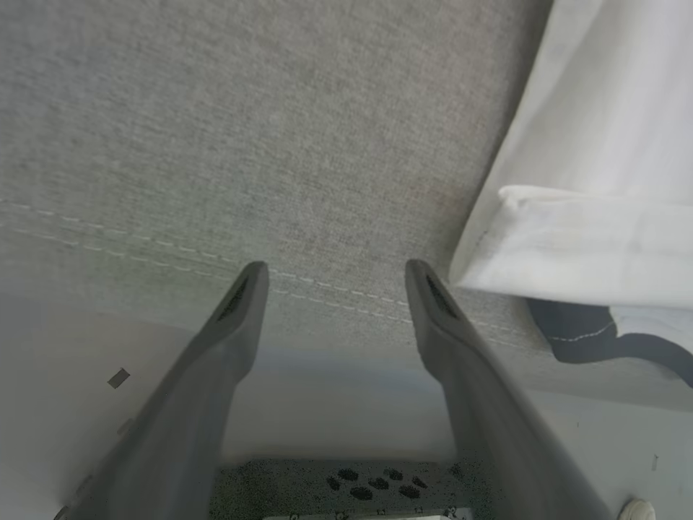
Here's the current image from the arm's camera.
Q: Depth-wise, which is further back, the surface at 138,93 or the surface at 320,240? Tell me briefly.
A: The surface at 320,240, I'd say.
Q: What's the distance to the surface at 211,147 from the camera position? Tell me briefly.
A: Depth: 11.8 cm.
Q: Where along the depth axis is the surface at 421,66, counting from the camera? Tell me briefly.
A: I'd estimate 13.2 cm.
